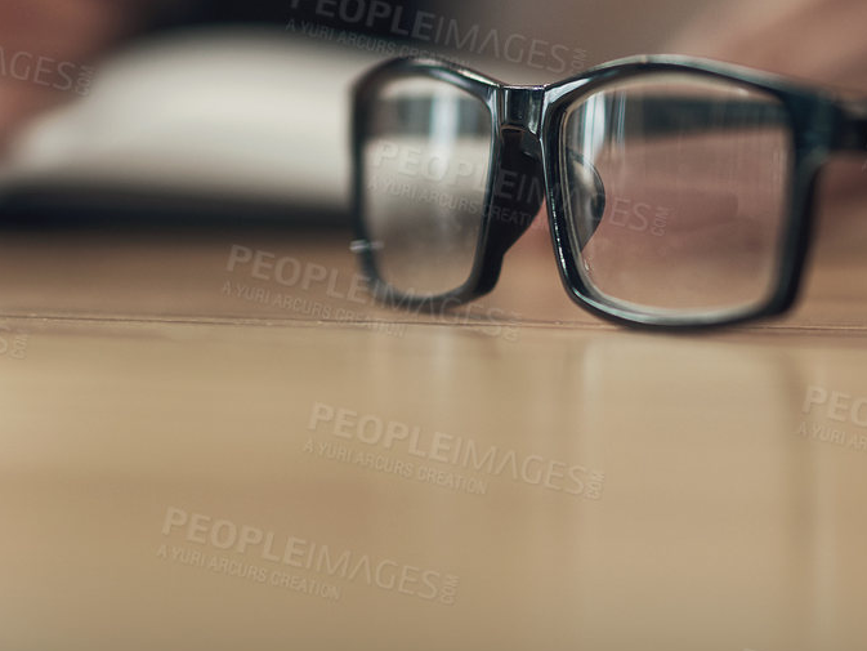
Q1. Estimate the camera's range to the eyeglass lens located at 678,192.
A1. 0.351 metres.

